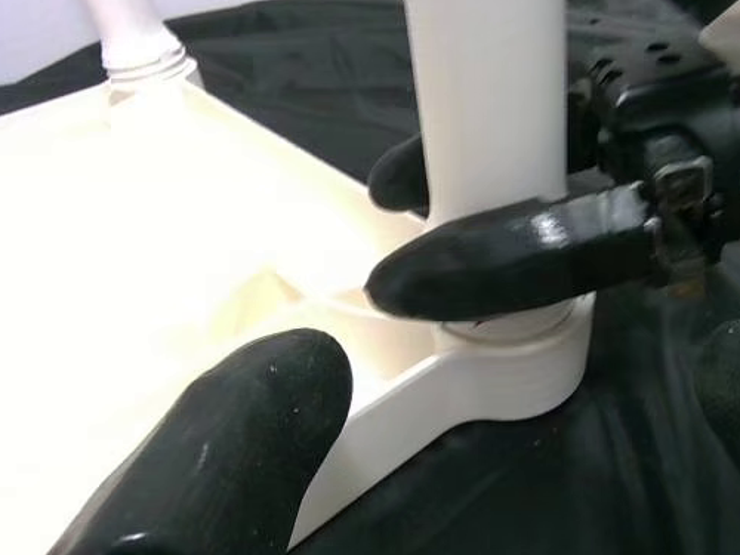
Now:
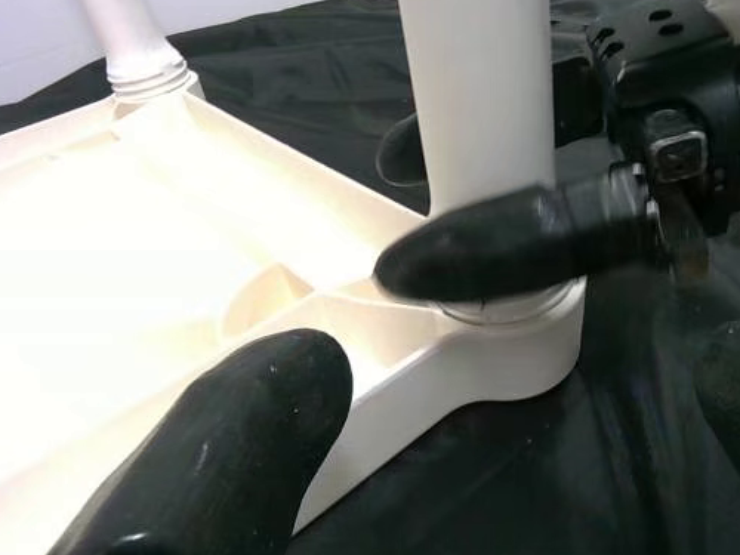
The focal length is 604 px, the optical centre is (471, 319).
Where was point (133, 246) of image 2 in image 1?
[129, 235]
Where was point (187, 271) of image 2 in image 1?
[184, 262]
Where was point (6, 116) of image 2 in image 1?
[4, 97]
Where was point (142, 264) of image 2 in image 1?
[138, 253]
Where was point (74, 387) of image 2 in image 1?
[66, 380]
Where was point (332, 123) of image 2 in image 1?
[334, 112]
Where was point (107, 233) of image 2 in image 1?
[102, 221]
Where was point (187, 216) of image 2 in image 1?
[184, 205]
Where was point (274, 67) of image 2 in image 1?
[275, 54]
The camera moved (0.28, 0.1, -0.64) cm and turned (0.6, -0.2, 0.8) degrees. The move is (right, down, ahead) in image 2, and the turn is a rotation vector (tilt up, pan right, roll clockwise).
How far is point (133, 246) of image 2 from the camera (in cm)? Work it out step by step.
In image 1: (129, 235)
Lens distortion: small
With the camera's turn undone = (129, 235) rotated by (-0.6, 0.2, -0.8) degrees = (131, 246)
Disparity in x = 131 − 133 = -2 px, too small to triangulate
Depth ≈ 28.9 cm
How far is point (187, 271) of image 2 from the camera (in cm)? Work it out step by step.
In image 1: (184, 262)
Lens distortion: small
With the camera's turn undone = (184, 262) rotated by (-0.6, 0.2, -0.8) degrees = (186, 272)
Disparity in x = 186 − 187 = -1 px, too small to triangulate
Depth ≈ 26.6 cm
